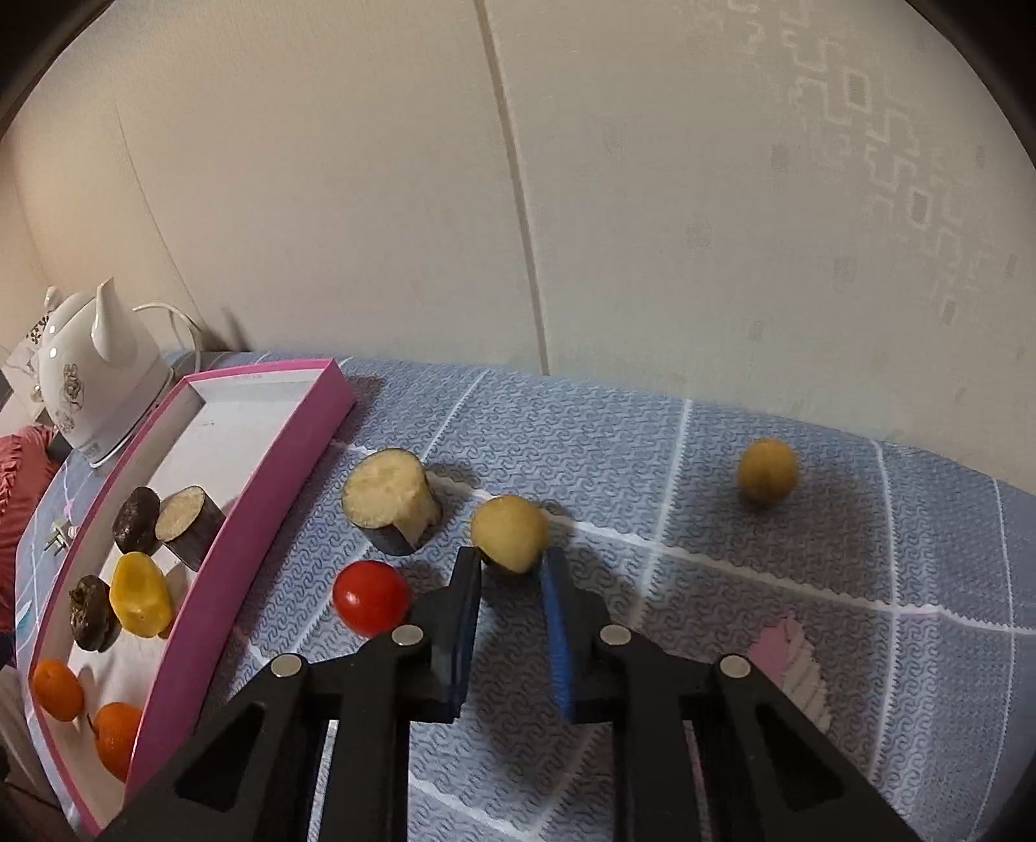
(1) Jaw opening for the small tan fruit? (Unit: millimeters)
Solution: Approx. 25 mm
(2) Check which of the small tan fruit and the blue cloth is farther from the camera.
Solution: The blue cloth
(3) depth of the cherry tomato
(Unit: millimeters)
Solution: Approx. 113 mm
(4) Can you measure the cherry tomato at pixel (371, 596) to the small tan fruit at pixel (510, 533)? (Unit: millimeters)
Solution: Approx. 48 mm
